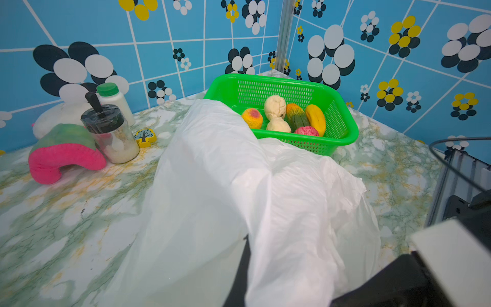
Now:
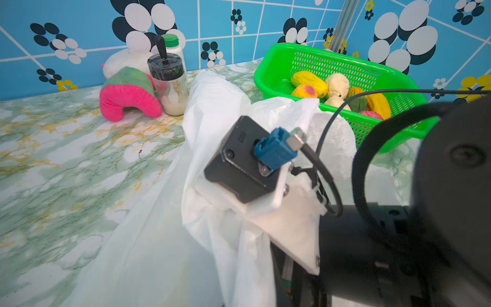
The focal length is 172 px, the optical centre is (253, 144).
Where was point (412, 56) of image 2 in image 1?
[340, 69]
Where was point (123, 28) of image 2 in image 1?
[54, 83]
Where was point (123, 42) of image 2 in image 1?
[57, 97]
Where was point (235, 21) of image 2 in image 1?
[178, 59]
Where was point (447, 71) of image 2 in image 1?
[367, 79]
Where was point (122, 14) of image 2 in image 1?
[51, 71]
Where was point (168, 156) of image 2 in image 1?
[115, 209]
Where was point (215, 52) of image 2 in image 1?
[163, 89]
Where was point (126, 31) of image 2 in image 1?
[59, 85]
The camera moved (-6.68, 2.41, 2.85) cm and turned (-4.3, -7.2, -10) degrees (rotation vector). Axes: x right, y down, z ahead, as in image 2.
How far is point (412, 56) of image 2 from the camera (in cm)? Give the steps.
In image 1: (340, 69)
Lens distortion: small, but non-square pixels can throw off triangulation
Depth: about 59.1 cm
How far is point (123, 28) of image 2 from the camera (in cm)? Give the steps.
In image 1: (54, 83)
Lens distortion: small, but non-square pixels can throw off triangulation
Depth: about 42.9 cm
